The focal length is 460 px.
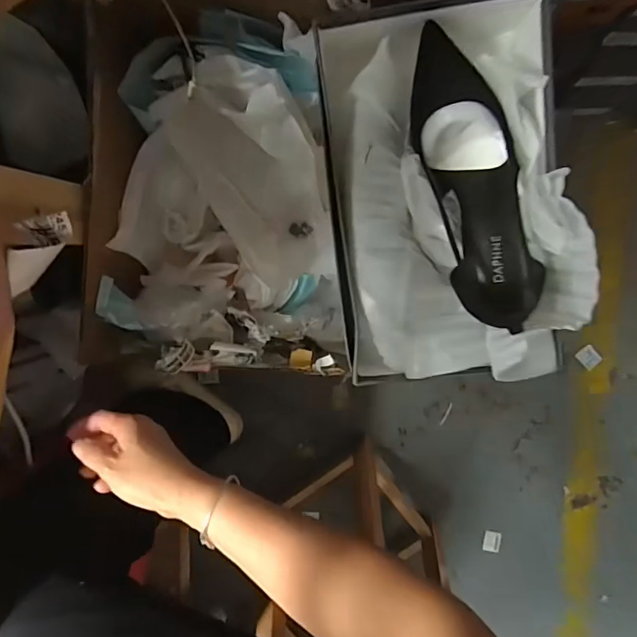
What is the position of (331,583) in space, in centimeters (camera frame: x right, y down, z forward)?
(0.9, 18.3, 31.5)

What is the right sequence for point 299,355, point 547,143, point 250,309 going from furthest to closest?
point 250,309 > point 299,355 > point 547,143

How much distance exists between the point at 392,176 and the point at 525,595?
0.99 m

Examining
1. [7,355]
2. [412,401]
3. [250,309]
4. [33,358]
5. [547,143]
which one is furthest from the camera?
[412,401]

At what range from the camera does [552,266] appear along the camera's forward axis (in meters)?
0.35

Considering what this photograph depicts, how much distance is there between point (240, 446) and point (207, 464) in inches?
2.98

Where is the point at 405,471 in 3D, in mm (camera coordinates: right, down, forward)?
(190, 332, 991)

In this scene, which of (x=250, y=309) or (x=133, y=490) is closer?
(x=133, y=490)

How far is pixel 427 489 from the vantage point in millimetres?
988

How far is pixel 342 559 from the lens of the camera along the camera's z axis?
1.041ft

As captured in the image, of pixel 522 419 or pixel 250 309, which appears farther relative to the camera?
pixel 522 419

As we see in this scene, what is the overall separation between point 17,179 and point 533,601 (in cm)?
117.2

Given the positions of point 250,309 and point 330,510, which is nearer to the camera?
point 250,309

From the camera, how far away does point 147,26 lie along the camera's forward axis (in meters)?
0.58

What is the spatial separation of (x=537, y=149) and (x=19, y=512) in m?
0.67

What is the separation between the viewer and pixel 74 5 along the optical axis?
48.8 cm

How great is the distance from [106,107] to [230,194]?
17.1cm

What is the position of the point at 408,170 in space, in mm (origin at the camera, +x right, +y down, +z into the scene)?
(76, -125, 385)

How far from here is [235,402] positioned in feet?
3.24

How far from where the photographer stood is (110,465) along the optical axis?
37.9cm

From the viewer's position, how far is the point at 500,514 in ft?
3.23

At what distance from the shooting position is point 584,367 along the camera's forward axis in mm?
920

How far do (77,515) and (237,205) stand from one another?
0.45 meters
